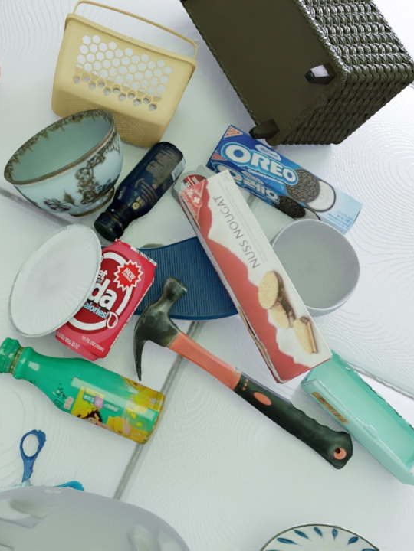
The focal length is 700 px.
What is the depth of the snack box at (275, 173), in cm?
102.0
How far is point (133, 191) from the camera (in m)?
0.939
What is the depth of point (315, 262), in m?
0.945
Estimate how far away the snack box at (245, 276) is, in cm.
88.4
